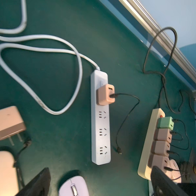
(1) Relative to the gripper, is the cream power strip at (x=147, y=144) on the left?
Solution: no
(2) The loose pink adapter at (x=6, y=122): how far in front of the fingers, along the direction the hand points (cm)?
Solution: 9.0 centimetres
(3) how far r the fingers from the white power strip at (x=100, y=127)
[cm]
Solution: 17.9 centimetres
